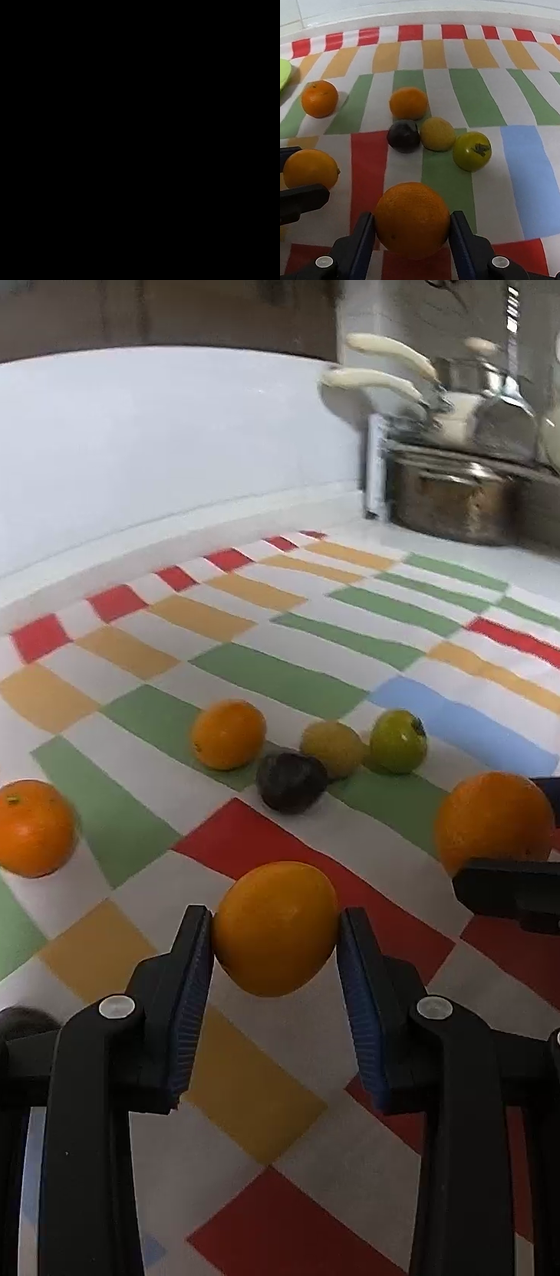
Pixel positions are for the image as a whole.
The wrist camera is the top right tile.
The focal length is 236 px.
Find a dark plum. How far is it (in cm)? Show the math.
Location: (404, 135)
Opposite edges: (398, 121), (408, 153)
Size in the image = sqrt((408 - 398)^2 + (153 - 121)^2) = 34 px
True size ≈ 2.7 cm
Distance from the camera = focal length * true size / size in the image = 236 * 2.7 / 34 = 18.7 cm
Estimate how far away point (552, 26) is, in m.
0.354
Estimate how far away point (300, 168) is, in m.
0.133
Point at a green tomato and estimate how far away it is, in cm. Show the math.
Location: (472, 151)
Opposite edges: (472, 131), (472, 172)
Size in the image = 172 - 131 = 41 px
True size ≈ 3.0 cm
Distance from the camera = focal length * true size / size in the image = 236 * 3.0 / 41 = 17.3 cm
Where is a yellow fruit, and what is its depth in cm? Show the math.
Location: (438, 133)
Opposite edges: (419, 134), (455, 134)
Size in the image = 455 - 419 = 36 px
True size ≈ 2.8 cm
Distance from the camera = focal length * true size / size in the image = 236 * 2.8 / 36 = 18.4 cm
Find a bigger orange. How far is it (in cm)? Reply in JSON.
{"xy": [412, 219], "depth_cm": 10.2}
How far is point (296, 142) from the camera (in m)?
0.216
